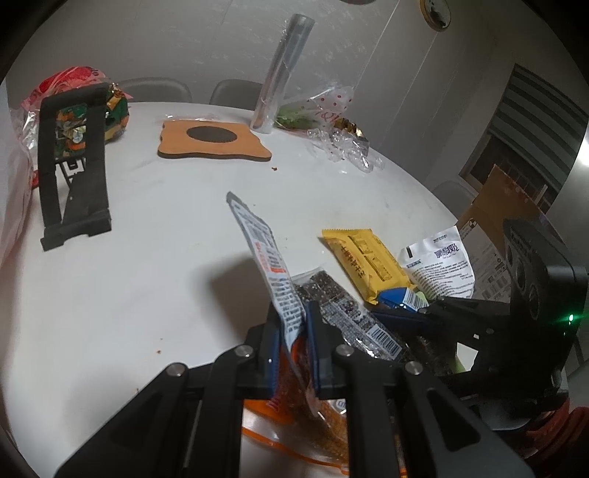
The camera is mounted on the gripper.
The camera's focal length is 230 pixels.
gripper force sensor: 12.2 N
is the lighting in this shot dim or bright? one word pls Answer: dim
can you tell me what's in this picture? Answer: a black gripper is holding a plastic snack-style packet over a white table, with more packets, some clear plastic wrapping and a black stand around it.
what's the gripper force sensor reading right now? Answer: the gripper force sensor reads 12.2 N.
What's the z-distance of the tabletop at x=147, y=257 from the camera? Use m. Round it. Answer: about 0.16 m
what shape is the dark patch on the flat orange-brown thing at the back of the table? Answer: an oval
